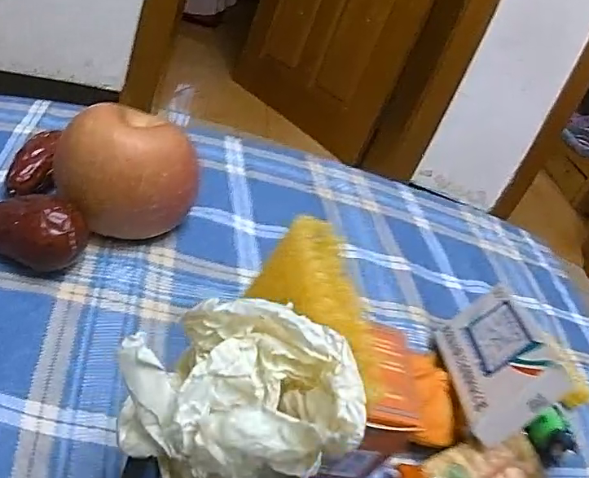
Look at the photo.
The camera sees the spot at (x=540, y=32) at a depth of 1.4 m.
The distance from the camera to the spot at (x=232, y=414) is 0.1 m.
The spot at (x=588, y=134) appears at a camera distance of 3.5 m.
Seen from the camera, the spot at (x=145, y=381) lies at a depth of 0.1 m.
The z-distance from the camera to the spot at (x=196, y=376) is 0.1 m.
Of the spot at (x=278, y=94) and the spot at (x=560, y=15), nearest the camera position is the spot at (x=560, y=15).
